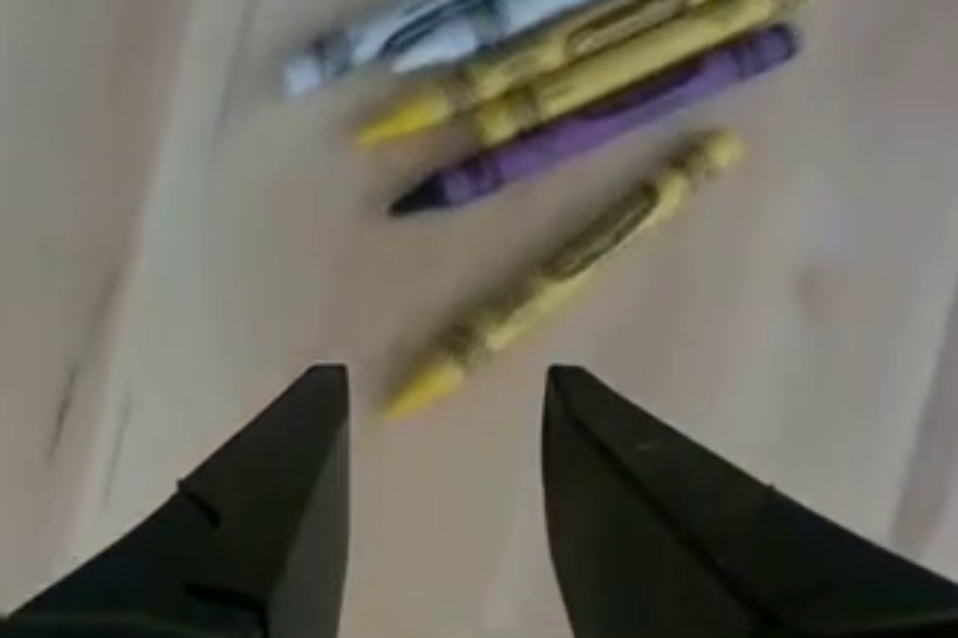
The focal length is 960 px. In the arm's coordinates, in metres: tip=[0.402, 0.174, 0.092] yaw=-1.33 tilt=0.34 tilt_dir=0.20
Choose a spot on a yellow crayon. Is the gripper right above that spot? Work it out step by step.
Yellow crayon: at (508, 314)
Going straight down, the gripper lands at: (420, 343)
Offset right in the image ≈ 0.018 m
Offset up in the image ≈ 0.006 m
Image right, in the arm's axes = (cos(yaw), sin(yaw)) = (cos(-1.33), sin(-1.33)) = (0.238, -0.971)
Image up, in the arm's axes = (-sin(yaw), cos(yaw)) = (0.971, 0.238)
Move = offset right × image right + offset up × image up = 0.018 × (0.238, -0.971) + 0.006 × (0.971, 0.238) = (0.010, -0.016) m
Goal = tip + move = (0.402, 0.174) + (0.010, -0.016) = (0.412, 0.158) m
Distance to move = √(0.010² + (-0.016)²) = 0.019 m
Lined up (within 0.02 m)? 0.019 < 0.02, so yes
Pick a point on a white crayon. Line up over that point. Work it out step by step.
White crayon: at (370, 36)
Going straight down, the gripper lands at: (420, 343)
Offset right in the image ≈ -0.012 m
Offset up in the image ≈ 0.062 m
Image right, in the arm's axes = (cos(yaw), sin(yaw)) = (cos(-1.33), sin(-1.33)) = (0.238, -0.971)
Image up, in the arm's axes = (-sin(yaw), cos(yaw)) = (0.971, 0.238)
Move = offset right × image right + offset up × image up = -0.012 × (0.238, -0.971) + 0.062 × (0.971, 0.238) = (0.057, 0.026) m
Goal = tip + move = (0.402, 0.174) + (0.057, 0.026) = (0.459, 0.200) m
Distance to move = √(0.057² + 0.026²) = 0.063 m
Lined up before moving (within 0.02 m)? 0.063 ≥ 0.02, so no
